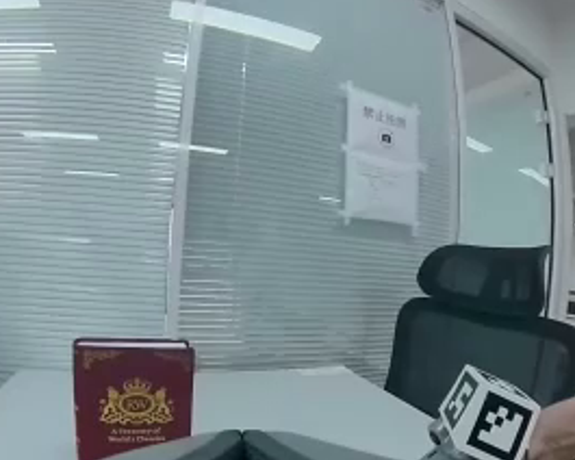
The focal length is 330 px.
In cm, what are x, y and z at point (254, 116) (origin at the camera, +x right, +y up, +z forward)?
(-9.4, 35.0, 98.5)

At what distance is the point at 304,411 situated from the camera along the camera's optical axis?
67.7 centimetres

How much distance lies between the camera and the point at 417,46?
1276 millimetres

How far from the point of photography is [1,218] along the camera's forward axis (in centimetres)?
69.6

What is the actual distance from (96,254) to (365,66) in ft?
3.62

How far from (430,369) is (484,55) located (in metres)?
1.60

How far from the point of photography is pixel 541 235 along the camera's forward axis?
1621mm

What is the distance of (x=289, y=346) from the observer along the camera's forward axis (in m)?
0.98

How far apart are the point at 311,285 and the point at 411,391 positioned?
0.43 m

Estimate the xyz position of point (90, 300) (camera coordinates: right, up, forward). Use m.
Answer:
(-0.536, -0.184, 0.777)

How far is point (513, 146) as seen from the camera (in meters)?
1.55

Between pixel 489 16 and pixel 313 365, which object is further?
pixel 489 16

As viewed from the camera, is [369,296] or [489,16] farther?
[489,16]

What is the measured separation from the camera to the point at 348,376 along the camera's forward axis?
0.94m

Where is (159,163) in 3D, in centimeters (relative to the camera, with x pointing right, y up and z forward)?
(-35.4, 19.2, 87.2)

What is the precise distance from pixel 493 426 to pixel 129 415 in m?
0.42

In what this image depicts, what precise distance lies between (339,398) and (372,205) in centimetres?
63.8

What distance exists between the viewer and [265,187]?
0.98 metres

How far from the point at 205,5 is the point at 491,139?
4.439ft

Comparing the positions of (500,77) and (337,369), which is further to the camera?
(500,77)

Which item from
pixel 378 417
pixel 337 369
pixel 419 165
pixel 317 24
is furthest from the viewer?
pixel 419 165

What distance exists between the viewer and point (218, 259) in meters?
0.92

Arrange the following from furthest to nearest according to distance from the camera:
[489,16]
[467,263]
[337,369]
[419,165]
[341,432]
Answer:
[489,16] → [419,165] → [337,369] → [467,263] → [341,432]
